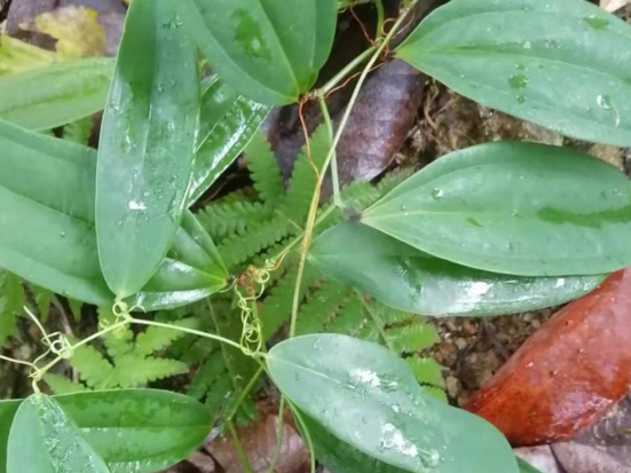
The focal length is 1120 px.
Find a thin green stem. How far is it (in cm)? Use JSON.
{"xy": [332, 154], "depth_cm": 24.4}
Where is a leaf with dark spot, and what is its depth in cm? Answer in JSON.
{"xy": [578, 359], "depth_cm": 30.7}
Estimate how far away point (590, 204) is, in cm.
25.6
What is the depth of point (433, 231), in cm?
24.4
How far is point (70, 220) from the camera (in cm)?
24.2
